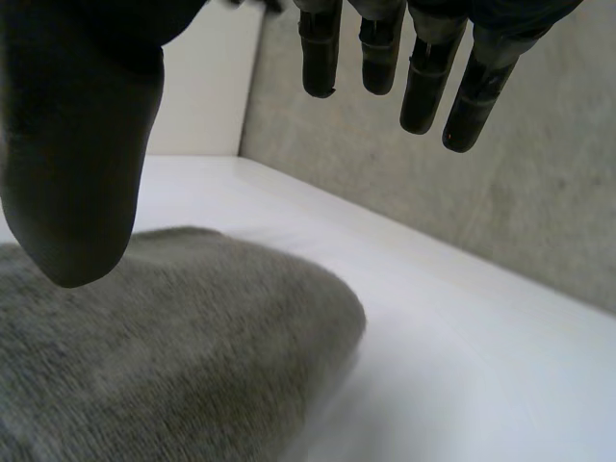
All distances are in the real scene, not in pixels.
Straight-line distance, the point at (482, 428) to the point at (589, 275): 40 centimetres.
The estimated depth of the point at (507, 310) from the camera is 45 centimetres.
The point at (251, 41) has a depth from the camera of 84 centimetres.
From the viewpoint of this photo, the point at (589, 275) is 53 centimetres away.
